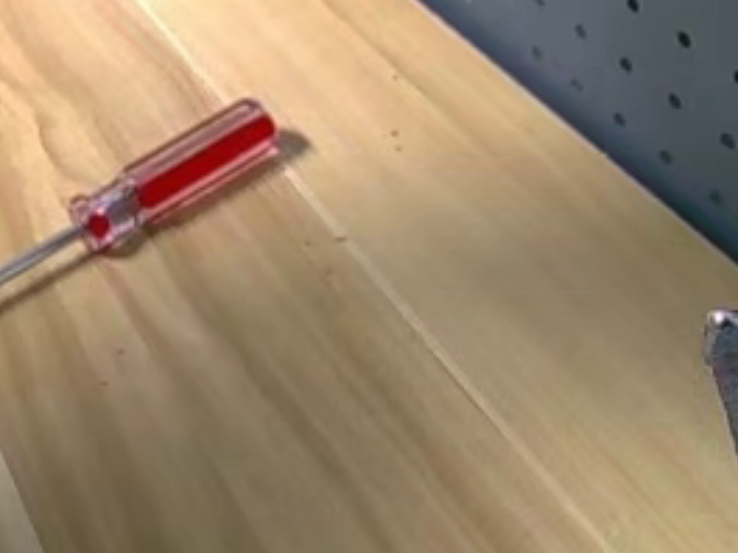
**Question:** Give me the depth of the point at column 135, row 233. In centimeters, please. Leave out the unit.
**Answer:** 42.4

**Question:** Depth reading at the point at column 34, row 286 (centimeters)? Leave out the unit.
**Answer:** 41.1

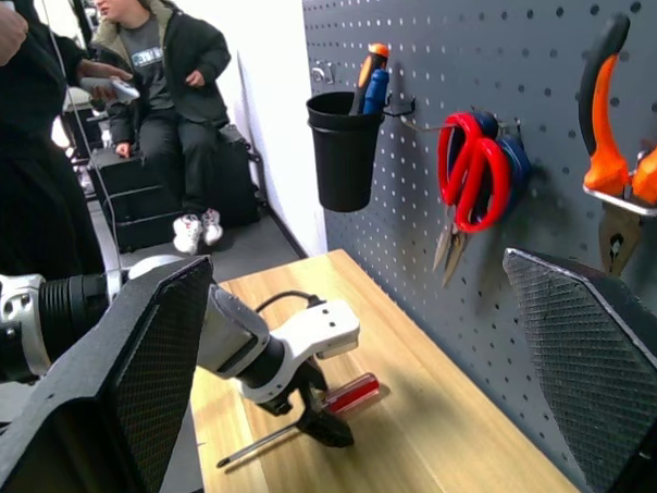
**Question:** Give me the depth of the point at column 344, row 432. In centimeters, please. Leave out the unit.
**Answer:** 42.4

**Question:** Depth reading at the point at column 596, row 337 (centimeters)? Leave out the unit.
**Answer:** 7.2

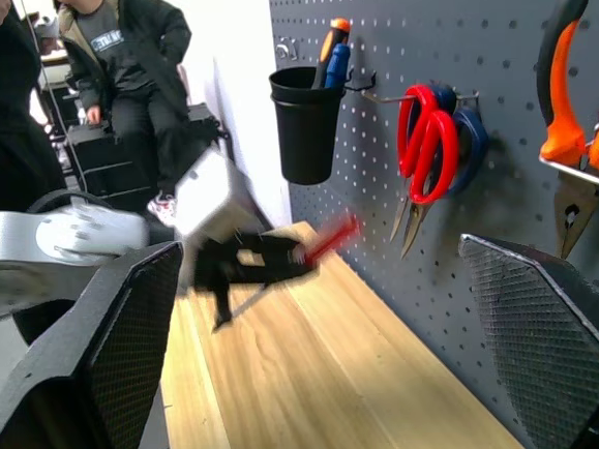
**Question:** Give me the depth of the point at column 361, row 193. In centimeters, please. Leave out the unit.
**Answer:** 56.1

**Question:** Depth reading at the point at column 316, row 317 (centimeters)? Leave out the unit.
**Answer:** 53.3

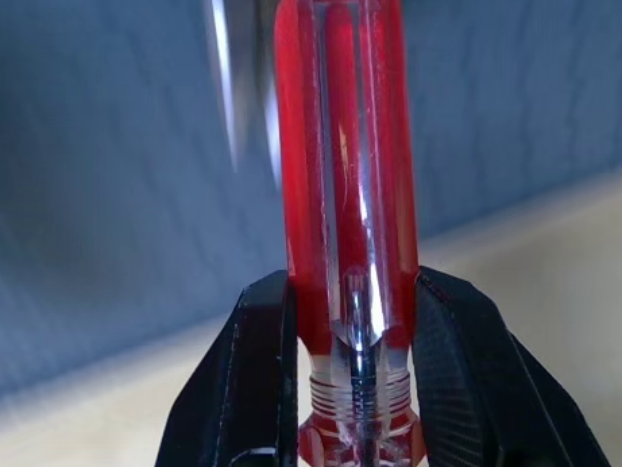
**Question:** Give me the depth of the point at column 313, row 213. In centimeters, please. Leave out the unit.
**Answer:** 9.2

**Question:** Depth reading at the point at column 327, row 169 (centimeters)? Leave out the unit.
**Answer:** 9.1

